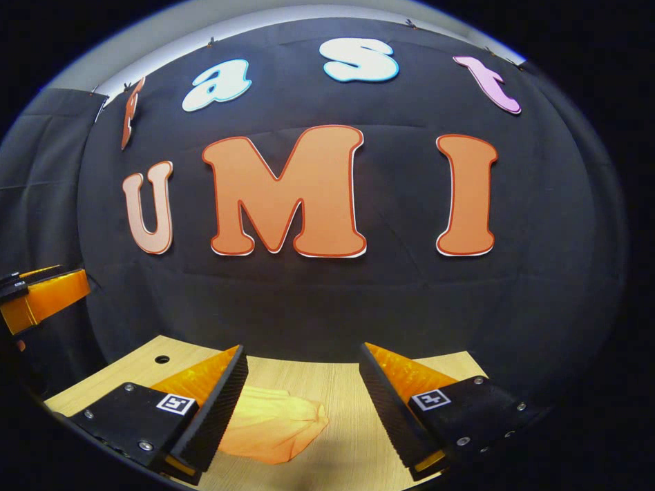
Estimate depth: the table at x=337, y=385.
45.8 cm

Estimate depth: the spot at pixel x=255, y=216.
44.2 cm

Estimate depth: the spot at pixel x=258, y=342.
55.0 cm

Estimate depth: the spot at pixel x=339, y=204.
42.3 cm

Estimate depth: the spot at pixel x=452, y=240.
42.5 cm

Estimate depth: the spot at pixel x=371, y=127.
39.0 cm

